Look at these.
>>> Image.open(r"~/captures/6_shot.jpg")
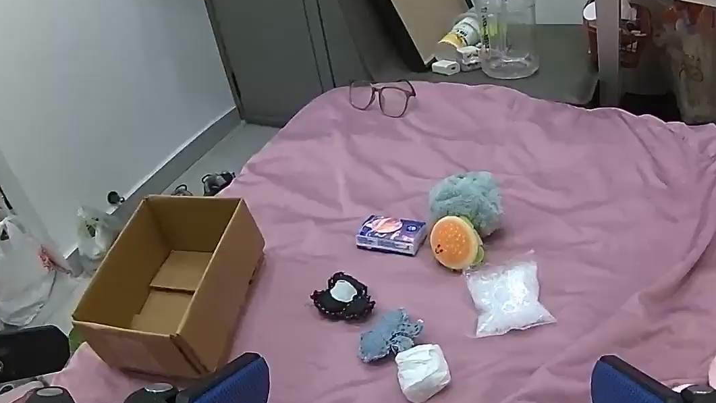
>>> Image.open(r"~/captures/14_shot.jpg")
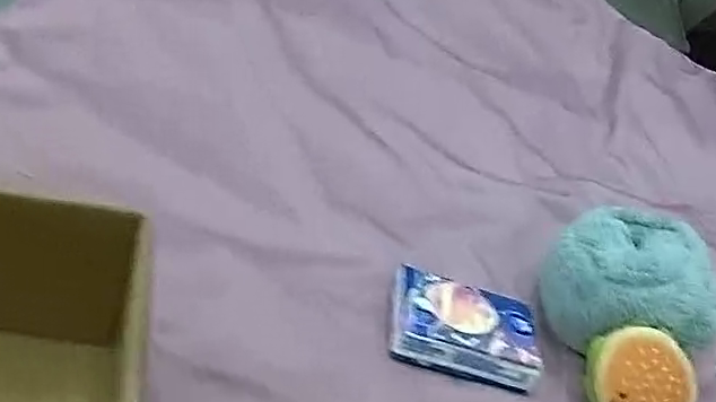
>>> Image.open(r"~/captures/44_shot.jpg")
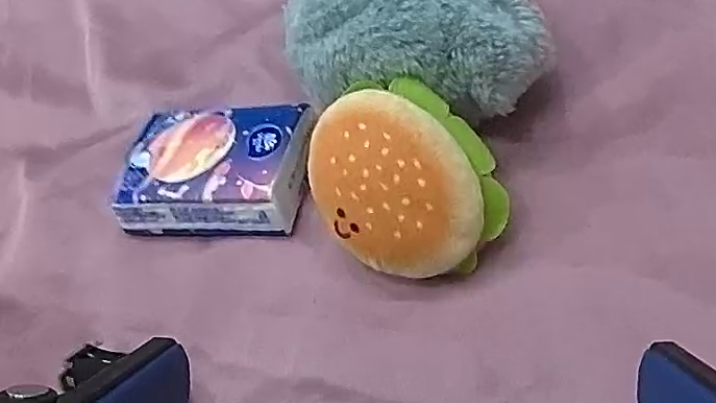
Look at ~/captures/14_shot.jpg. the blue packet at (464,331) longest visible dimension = 7.3 cm
